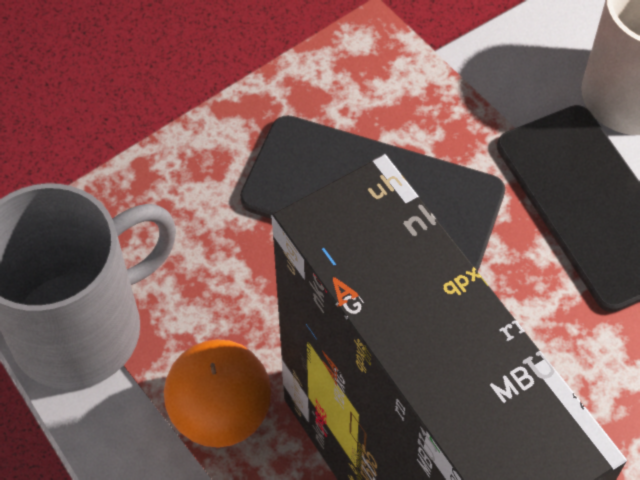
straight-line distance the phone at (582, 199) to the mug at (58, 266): 13.1 inches
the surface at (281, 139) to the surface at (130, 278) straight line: 5.8 inches
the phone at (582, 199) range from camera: 32.3 inches
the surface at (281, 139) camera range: 33.3 inches
